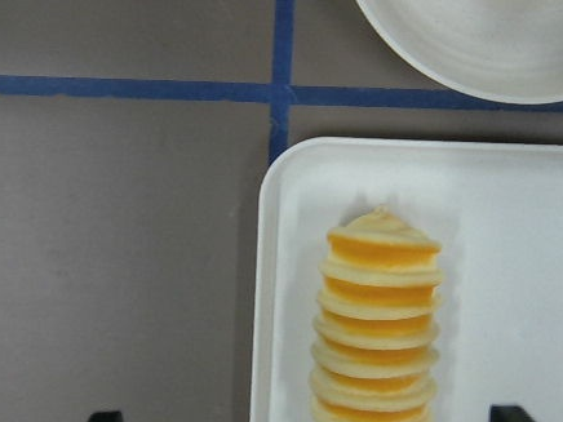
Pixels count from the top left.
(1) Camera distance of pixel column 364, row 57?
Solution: 312 mm
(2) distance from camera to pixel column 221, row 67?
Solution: 311 mm
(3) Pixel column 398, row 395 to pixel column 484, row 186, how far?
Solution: 120 mm
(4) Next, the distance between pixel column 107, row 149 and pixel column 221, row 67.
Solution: 75 mm
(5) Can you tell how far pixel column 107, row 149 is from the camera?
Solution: 320 mm
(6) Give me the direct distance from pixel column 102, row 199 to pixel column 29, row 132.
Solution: 52 mm
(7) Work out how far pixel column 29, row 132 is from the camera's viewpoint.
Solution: 316 mm
